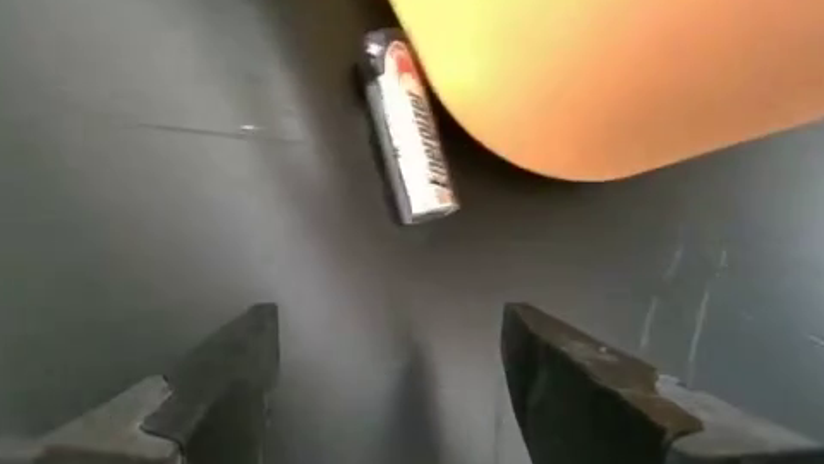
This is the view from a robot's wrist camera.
Relative to where the gripper currently aims, the red label at x=407, y=126 lies 8 mm right and 32 mm up.
Along the tool axis, the red label at x=407, y=126 sits beyond the tool tip by 42 mm.
